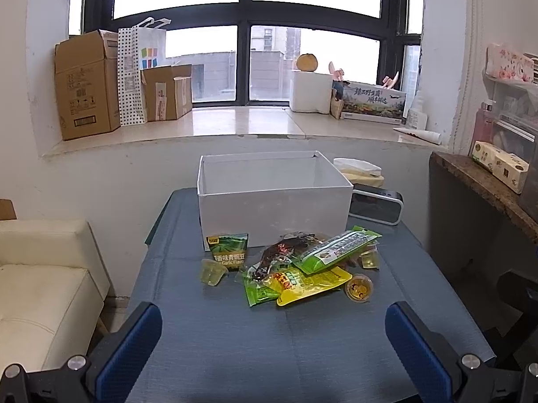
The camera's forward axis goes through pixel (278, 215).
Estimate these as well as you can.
**Question:** In the camera's frame, with x right, y down, z forward, what is the (x, y, z) position of the dark wrapped snack in mm?
**Answer:** (9, 44, 455)

**Question:** Along the camera axes (x right, y down, z forward), how far is the pale jelly cup from the camera in each direction? Give signed values in mm.
**Answer:** (-99, 76, 423)

**Question:** Where in 3D space is the yellow pouch, relative to the camera? Use the camera axes x right, y down, z forward and give the answer in mm.
**Answer:** (54, 92, 393)

